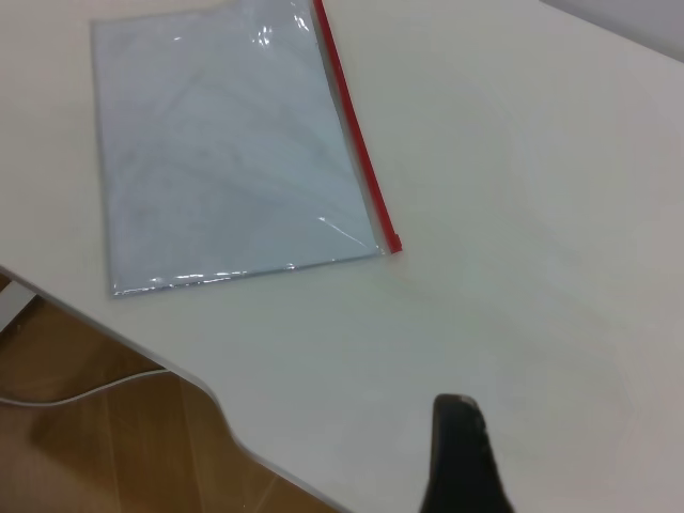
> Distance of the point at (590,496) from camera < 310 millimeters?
no
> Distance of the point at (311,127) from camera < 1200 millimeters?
yes
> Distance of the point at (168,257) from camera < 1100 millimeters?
yes
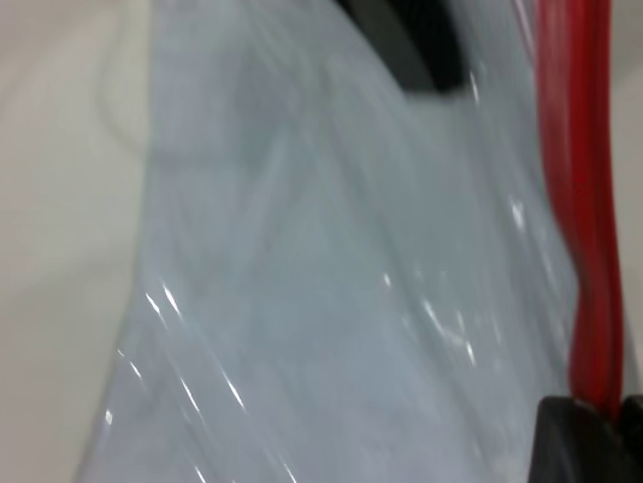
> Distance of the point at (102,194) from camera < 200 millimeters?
no
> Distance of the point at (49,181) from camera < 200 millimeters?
no
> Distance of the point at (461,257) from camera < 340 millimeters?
yes
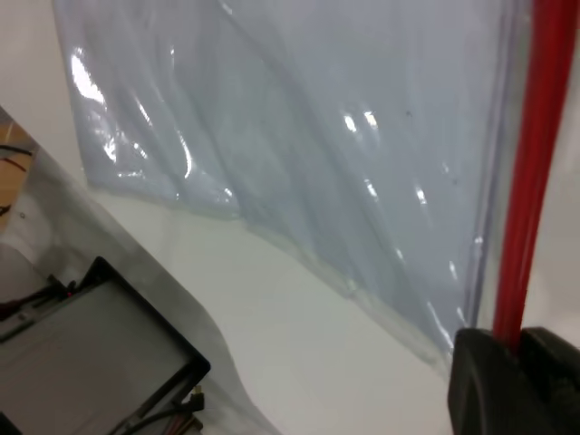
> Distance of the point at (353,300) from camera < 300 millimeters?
yes
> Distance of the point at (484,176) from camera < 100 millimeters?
no
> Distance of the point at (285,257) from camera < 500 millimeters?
yes
